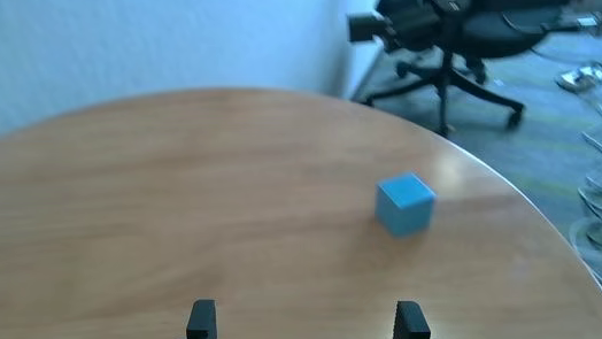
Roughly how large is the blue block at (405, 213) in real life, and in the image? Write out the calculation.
Physical size ≈ 4.4 cm
Endpoints: (405, 175), (405, 236)
Size in the image = 236 - 175 = 61 px
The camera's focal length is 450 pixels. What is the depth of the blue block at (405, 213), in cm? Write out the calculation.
Depth = focal length × physical size / size in the image = 450 × 4.4 / 61 = 32.5 cm
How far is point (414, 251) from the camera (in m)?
0.316
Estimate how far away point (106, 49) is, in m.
0.616
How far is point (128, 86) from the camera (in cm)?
67.4
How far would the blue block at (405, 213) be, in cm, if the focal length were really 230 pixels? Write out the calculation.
Depth = focal length × physical size / size in the image = 230 × 4.4 / 61 = 16.6 cm
